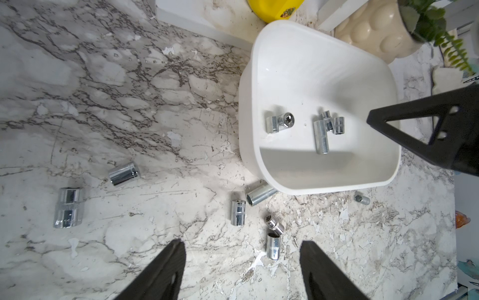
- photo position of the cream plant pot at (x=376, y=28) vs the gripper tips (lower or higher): higher
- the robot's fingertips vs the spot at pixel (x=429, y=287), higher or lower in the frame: higher
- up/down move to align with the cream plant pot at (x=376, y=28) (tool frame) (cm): up 12
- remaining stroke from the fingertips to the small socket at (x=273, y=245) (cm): 8
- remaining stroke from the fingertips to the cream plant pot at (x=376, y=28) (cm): 20
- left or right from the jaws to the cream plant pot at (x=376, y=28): right
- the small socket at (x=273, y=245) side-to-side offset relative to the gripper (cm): right 4
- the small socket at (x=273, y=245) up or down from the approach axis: down
